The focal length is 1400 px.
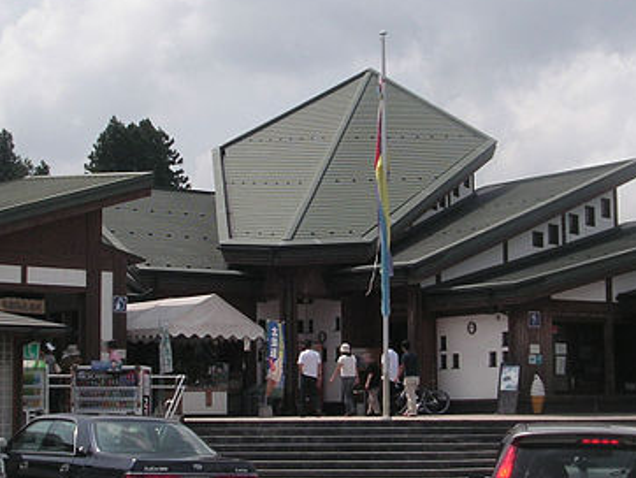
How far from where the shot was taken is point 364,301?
3656cm

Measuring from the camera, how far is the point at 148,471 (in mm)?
15321

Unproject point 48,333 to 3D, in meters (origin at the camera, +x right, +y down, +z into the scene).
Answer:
(-4.99, 1.74, 25.93)

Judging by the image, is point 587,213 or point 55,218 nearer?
point 55,218

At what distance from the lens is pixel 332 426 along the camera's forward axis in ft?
89.1

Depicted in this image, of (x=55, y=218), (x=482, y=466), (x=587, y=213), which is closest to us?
(x=482, y=466)

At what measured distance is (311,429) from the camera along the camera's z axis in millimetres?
27108

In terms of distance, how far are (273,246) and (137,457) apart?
805 inches

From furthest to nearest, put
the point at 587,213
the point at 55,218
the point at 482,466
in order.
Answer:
1. the point at 587,213
2. the point at 55,218
3. the point at 482,466

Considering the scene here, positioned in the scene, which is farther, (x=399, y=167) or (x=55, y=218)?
(x=399, y=167)

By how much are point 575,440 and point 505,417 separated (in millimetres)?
19254

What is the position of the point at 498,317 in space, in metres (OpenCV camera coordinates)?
(4.29, 1.87, 33.40)

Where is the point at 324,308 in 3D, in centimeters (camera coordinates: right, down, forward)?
(17, 185, 3741)

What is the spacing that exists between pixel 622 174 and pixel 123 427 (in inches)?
992

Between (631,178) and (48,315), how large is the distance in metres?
16.6

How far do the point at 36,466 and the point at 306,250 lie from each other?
19.5 metres

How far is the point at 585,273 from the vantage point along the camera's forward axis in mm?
33261

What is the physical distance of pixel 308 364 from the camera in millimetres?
32981

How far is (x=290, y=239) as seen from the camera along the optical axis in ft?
118

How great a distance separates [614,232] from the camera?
39.1 meters

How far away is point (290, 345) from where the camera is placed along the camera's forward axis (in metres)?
36.9

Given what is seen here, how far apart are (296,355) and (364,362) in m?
2.47

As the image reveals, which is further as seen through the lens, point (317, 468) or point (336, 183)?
point (336, 183)
